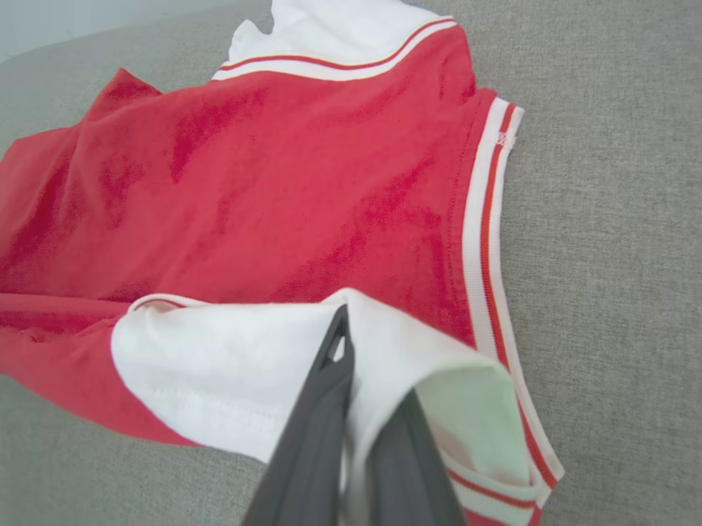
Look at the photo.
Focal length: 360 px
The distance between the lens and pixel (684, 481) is 12.2cm.
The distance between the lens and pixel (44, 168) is 25.2cm.
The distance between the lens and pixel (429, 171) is 17.3cm.
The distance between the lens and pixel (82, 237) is 23.5cm.
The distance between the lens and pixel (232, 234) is 19.7cm.
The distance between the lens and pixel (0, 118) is 37.9cm.
